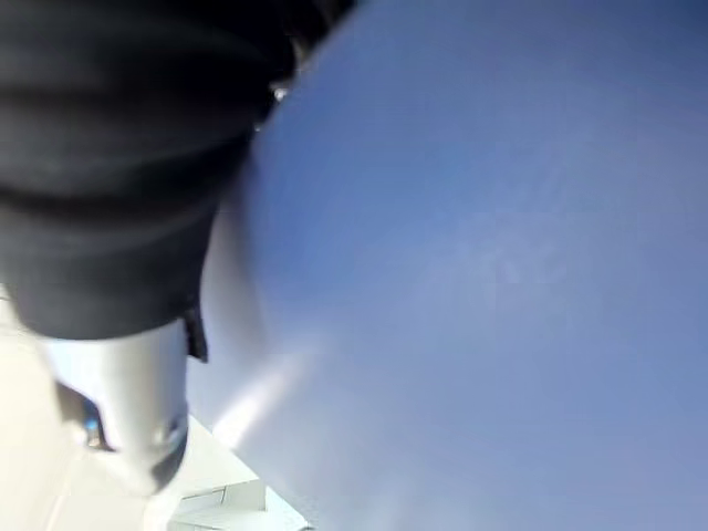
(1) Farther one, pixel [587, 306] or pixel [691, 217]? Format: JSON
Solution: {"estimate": "pixel [587, 306]"}
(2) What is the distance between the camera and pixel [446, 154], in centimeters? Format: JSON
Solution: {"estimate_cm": 9.6}
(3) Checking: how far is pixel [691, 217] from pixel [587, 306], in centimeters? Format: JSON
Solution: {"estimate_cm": 3.6}
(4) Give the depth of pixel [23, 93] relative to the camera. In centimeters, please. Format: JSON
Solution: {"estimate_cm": 10.2}
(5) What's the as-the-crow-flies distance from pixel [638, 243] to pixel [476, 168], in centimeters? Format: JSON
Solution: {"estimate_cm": 5.2}
